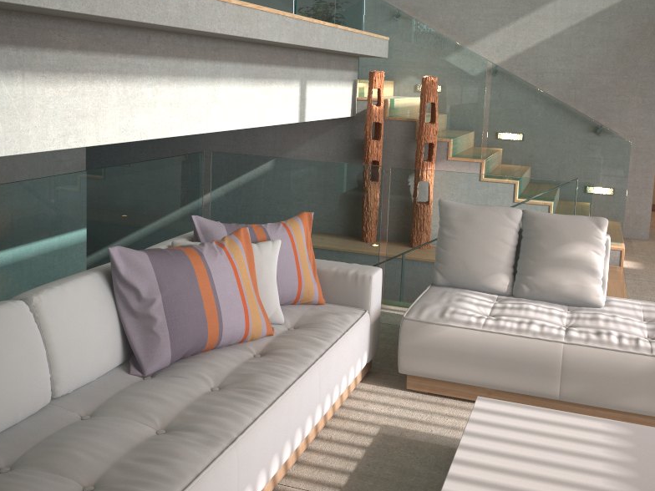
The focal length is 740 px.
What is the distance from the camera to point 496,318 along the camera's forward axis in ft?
12.3

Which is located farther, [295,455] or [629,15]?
[629,15]

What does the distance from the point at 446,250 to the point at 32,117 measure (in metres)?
2.32

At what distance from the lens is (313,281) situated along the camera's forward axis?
3811mm

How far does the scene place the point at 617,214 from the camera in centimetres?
658

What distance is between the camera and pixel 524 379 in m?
3.57

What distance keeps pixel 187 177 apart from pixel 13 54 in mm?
2400

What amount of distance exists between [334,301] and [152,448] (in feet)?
5.49

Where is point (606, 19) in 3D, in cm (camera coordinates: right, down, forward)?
(292, -236, 746)

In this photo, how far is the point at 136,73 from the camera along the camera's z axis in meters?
3.69

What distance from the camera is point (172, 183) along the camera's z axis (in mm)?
5110

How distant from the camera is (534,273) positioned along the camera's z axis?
4094 millimetres

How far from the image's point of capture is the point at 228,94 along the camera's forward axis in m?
4.63

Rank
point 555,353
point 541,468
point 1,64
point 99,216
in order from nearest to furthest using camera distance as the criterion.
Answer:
1. point 541,468
2. point 1,64
3. point 555,353
4. point 99,216

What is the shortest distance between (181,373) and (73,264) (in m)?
1.60

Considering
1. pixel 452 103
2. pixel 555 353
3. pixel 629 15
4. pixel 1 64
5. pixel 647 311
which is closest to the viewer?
pixel 1 64

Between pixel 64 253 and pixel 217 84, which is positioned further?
pixel 217 84

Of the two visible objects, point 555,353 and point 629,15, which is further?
point 629,15

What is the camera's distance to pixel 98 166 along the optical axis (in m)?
8.29

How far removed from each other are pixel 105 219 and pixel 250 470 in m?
2.36

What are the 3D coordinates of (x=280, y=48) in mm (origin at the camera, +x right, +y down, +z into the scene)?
(-346, -1433, 5282)

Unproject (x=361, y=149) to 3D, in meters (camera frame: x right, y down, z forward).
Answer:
(0.33, -0.95, 7.19)

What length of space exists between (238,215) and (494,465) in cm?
325
